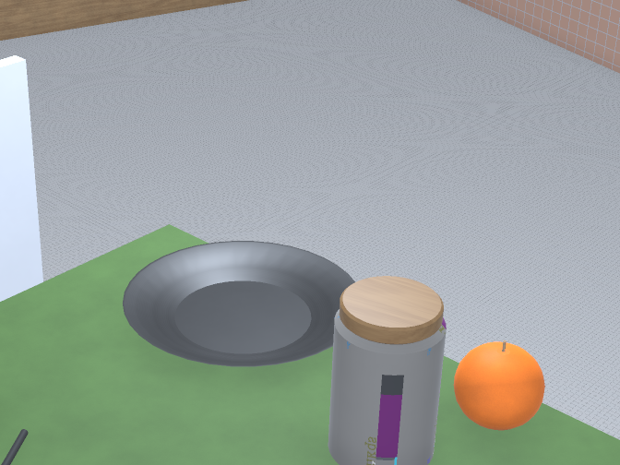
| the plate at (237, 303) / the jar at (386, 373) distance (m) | 0.307 |
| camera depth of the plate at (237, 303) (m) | 1.206 |
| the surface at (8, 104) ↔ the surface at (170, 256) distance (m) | 0.344 |
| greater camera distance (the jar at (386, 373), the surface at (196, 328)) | surface at (196, 328) |
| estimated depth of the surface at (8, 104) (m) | 1.451 |
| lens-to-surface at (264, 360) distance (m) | 1.101 |
